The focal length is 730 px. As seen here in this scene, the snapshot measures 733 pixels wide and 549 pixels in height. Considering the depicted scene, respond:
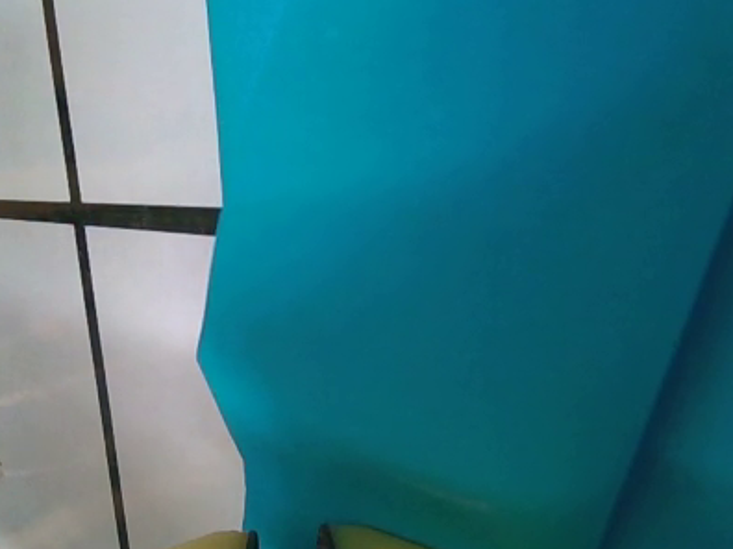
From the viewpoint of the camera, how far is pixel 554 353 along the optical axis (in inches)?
2.71

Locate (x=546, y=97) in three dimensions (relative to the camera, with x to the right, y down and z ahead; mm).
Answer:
(15, -15, 65)

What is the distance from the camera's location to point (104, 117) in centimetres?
11.3

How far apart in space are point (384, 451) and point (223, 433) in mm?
35

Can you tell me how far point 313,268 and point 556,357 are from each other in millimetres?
30

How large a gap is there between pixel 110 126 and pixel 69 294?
38 millimetres

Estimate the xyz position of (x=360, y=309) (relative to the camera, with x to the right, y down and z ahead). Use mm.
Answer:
(-1, 4, 82)

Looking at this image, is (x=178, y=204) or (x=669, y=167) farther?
(x=178, y=204)

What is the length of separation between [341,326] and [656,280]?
3.5 cm

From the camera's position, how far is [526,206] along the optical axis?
6.8 cm

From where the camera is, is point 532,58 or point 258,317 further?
point 258,317

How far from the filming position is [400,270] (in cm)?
7.8

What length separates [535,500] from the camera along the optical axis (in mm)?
73

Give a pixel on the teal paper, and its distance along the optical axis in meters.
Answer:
(498, 215), 0.070 meters

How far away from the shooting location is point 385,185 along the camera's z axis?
0.252 feet

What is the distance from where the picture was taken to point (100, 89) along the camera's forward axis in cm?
11.2

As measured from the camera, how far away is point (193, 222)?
4.07 inches

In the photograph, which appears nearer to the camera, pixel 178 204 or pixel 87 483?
pixel 178 204
